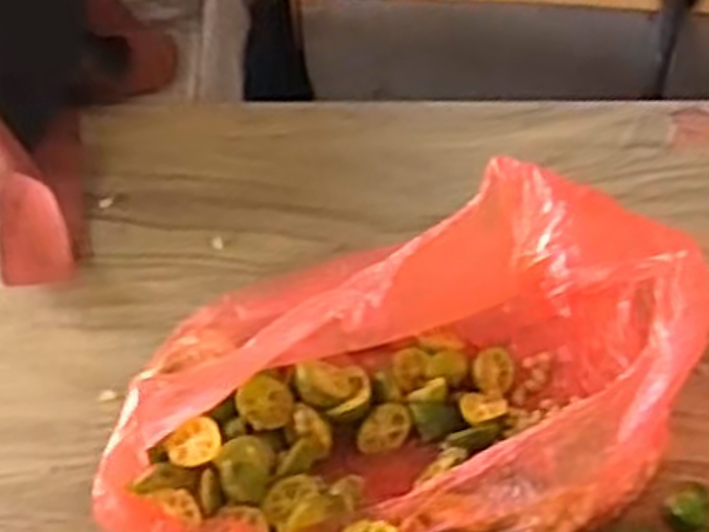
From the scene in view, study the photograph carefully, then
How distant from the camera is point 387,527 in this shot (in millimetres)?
473

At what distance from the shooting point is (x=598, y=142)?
2.449ft

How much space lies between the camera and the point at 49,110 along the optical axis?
0.750 meters

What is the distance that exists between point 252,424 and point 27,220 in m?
0.166

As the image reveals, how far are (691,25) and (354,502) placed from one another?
612 millimetres

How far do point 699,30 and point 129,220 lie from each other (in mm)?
528

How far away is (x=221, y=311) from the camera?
593mm

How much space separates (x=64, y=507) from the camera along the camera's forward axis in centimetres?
53.1

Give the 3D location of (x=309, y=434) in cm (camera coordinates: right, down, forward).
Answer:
(-2.0, 8.0, 53.0)

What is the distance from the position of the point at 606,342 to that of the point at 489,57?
45.5 centimetres

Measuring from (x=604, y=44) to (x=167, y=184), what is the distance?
0.410 m

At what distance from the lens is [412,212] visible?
2.208 ft

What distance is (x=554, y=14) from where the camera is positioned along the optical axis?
93.2 centimetres

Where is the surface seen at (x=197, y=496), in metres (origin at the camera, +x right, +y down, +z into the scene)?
(-0.070, 0.105, 0.513)

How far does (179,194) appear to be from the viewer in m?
0.710

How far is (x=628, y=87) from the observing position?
939 millimetres

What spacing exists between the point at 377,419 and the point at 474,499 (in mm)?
81

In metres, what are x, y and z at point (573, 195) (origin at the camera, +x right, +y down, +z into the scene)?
(0.096, -0.031, 0.483)
